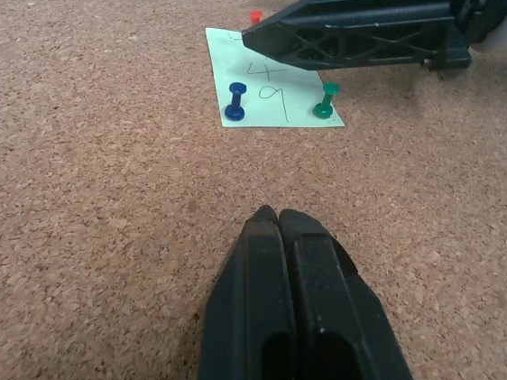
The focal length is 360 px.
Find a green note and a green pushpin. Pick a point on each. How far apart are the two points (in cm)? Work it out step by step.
Green note: pixel (281, 98), depth ≈ 15.3 cm
Green pushpin: pixel (323, 110), depth ≈ 14.8 cm
Offset across the image ≈ 1.8 cm
Depth offset = 15.3 - 14.8 = 0.5 cm
Distance = sqrt(offset across the image^2 + depth offset^2) = sqrt(1.8^2 + 0.5^2) = 1.9 cm
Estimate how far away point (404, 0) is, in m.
0.127
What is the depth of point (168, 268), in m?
0.096
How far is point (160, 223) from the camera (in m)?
0.104
